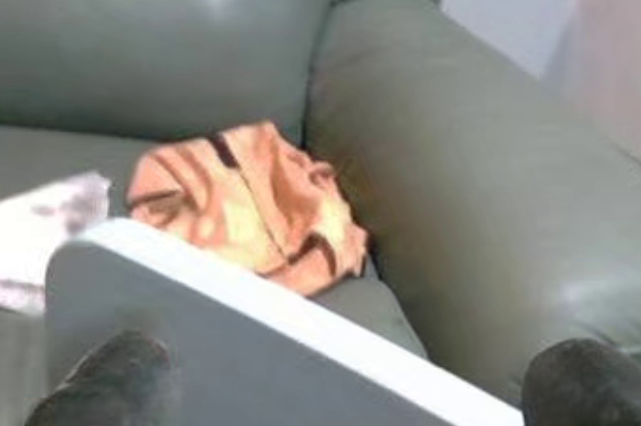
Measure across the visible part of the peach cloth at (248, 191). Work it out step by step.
Actual size ≈ 23.5 cm
Endpoints: (155, 150), (365, 243)
Size in the image = √((365 - 155)² + (243 - 150)²) = 230 px
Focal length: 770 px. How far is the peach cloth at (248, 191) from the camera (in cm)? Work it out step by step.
Depth = focal length × actual size / size in the image = 770 × 23.5 / 230 = 78.7 cm
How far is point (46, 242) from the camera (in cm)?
69.2
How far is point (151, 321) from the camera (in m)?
0.370
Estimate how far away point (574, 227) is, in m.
0.636
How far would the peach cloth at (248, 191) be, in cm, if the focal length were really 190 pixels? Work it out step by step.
Depth = focal length × actual size / size in the image = 190 × 23.5 / 230 = 19.4 cm
